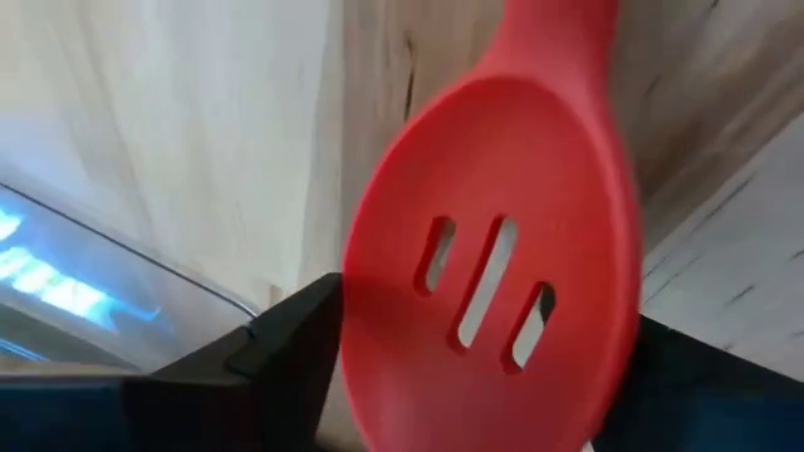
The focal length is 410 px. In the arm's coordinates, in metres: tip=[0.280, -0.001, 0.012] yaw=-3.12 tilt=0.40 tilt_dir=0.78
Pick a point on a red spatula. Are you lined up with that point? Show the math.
Red spatula: at (506, 152)
Spot straight below the gripper: (442, 300)
Offset right in the picture ≈ 0.011 m
Offset up in the picture ≈ 0.049 m
Picture right, in the arm's axes = (cos(yaw), sin(yaw)) = (cos(-3.12), sin(-3.12)) = (-1.000, -0.022)
Picture up, in the arm's axes = (-sin(yaw), cos(yaw)) = (0.022, -1.000)
Move = offset right · picture right + offset up · picture up = 0.011 · (-1.000, -0.022) + 0.049 · (0.022, -1.000) = (-0.010, -0.049) m
New position = tip + move = (0.280, -0.001) + (-0.010, -0.049) = (0.270, -0.050) m
Length of the move = √((-0.010)² + (-0.049)²) = 0.050 m
Lined up (within 0.02 m)? 0.050 ≥ 0.02, so no
